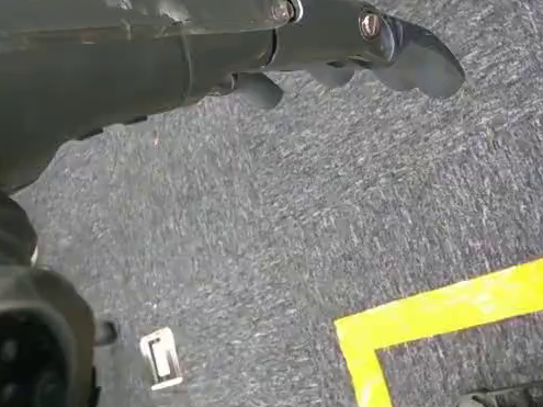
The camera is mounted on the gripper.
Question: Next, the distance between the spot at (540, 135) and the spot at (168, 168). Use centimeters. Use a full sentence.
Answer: Taking depth into account, the spot at (540, 135) and the spot at (168, 168) are 66.4 centimetres apart.

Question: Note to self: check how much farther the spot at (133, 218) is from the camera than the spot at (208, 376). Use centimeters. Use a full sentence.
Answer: Along the optical axis, the spot at (133, 218) is offset behind the spot at (208, 376) by 16.5 centimetres.

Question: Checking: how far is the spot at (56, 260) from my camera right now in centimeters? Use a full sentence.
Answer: The spot at (56, 260) sits 123.1 centimetres from the camera.

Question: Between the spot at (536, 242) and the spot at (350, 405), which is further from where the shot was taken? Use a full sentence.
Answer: Between the spot at (350, 405) and the spot at (536, 242), the one lying at greater depth is the spot at (350, 405).

